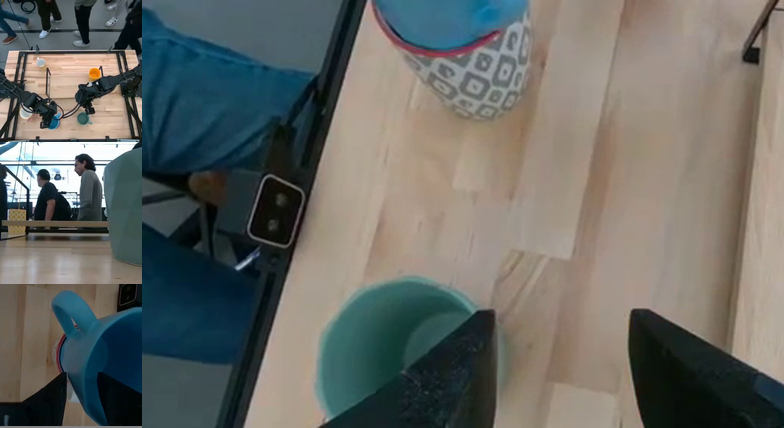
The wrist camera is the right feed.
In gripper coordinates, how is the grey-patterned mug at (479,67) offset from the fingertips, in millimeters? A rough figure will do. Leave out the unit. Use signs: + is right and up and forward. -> [-33, 48, 187]
